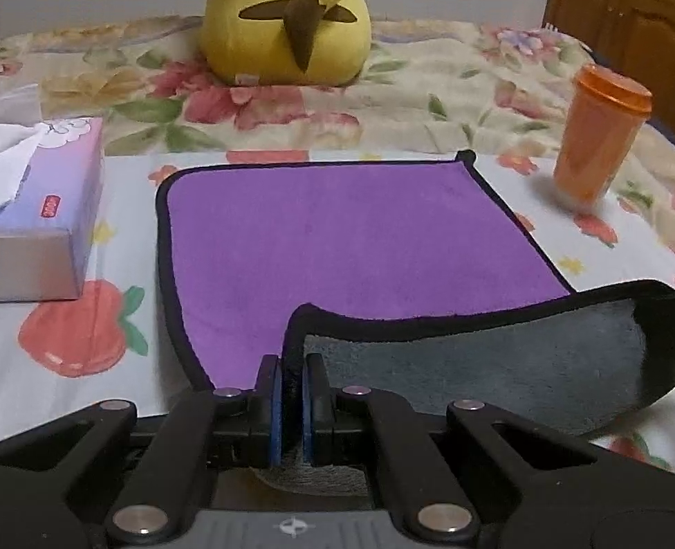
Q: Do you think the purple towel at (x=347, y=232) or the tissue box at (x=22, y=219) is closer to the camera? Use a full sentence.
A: Between the tissue box at (x=22, y=219) and the purple towel at (x=347, y=232), the nearer to the camera turns out to be the tissue box.
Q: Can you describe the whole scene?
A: A black two-fingered gripper is holding a corner of a purple cloth with black edging, folding it back to show its grey underside. The cloth lies on a white fruit-print cover, with a tissue box to the left and an orange lidded cup to the right. Behind them are flowery bedding and a yellow plush-looking object.
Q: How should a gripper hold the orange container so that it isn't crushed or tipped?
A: Gently around its sides, keeping it upright
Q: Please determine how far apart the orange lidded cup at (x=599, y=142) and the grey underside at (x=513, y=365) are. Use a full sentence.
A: A straight line from the orange lidded cup at (x=599, y=142) to the grey underside at (x=513, y=365) would be 29.7 centimetres long.
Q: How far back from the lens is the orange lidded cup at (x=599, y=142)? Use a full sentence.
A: The range from the camera to the orange lidded cup at (x=599, y=142) is 42.0 centimetres.
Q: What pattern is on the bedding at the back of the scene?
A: It has a floral pattern with pink and red blooms and green leaves on a cream background.
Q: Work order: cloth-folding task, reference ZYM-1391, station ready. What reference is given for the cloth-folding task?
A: The reference for the cloth-folding task is ZYM-1391.
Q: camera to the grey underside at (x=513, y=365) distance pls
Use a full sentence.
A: The grey underside at (x=513, y=365) lies at roughly 22.9 centimetres from the camera.
